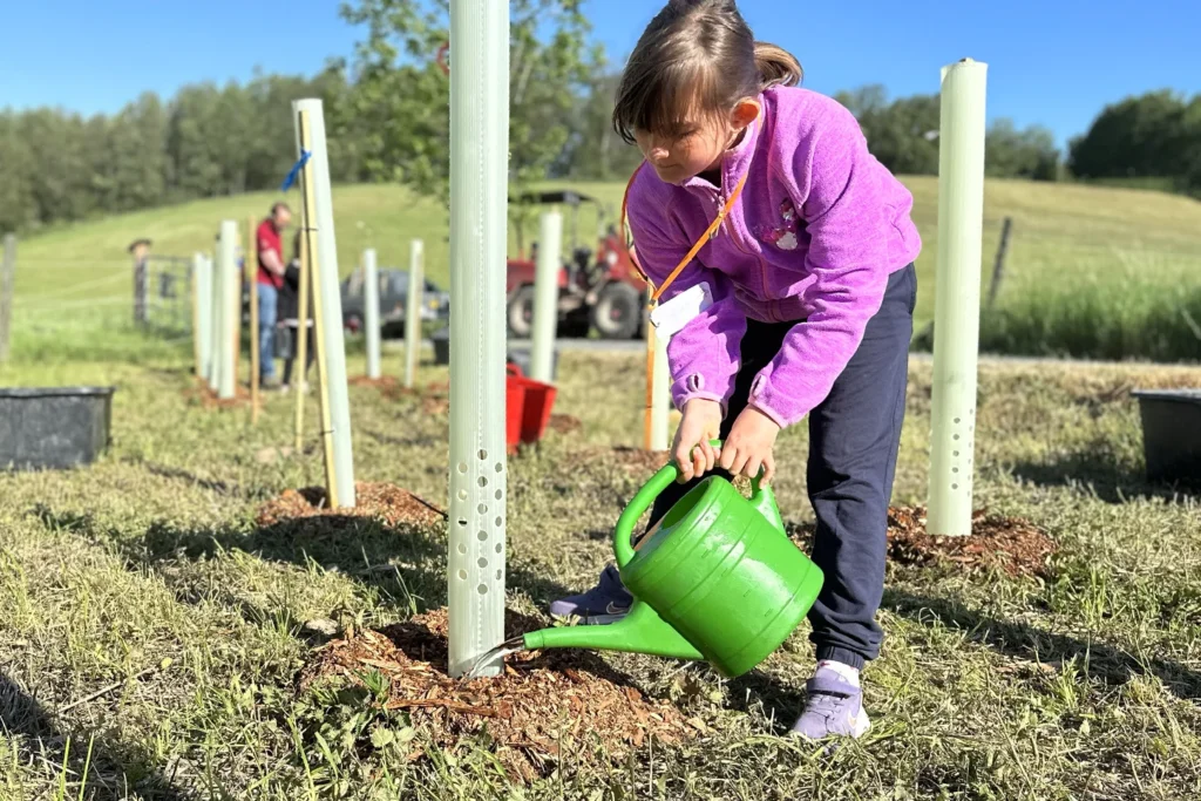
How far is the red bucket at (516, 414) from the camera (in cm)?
492.2
